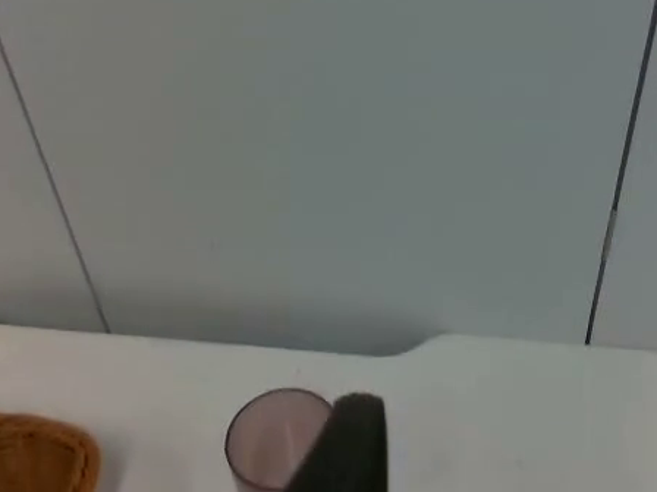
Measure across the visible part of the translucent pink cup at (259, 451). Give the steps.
Actual span ≈ 7.1 cm
Endpoints: (237, 486), (300, 389)
Span in pixels = sqrt((300 - 237)^2 + (486 - 389)^2) = 116 px
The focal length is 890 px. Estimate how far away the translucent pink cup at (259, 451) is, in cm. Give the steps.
Depth = focal length * actual span / span in pixels = 890 * 7.1 / 116 = 54.5 cm
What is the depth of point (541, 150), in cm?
58.1
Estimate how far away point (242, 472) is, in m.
0.545
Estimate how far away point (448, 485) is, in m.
0.626
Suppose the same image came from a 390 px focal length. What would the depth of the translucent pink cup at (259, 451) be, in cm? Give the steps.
Depth = focal length * actual span / span in pixels = 390 * 7.1 / 116 = 23.9 cm
